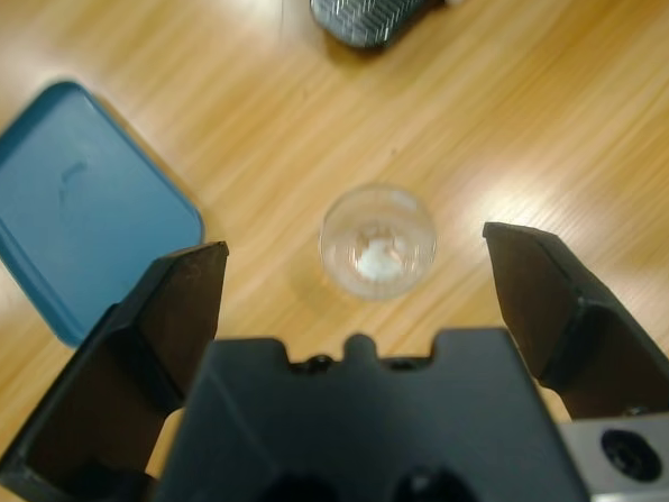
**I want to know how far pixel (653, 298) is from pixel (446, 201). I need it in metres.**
0.175 metres.

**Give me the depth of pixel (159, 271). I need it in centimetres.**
9.0 centimetres.

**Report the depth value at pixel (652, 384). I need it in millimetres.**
57 millimetres.

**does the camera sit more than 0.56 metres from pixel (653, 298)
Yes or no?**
No.

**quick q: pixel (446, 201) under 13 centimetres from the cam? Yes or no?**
No.

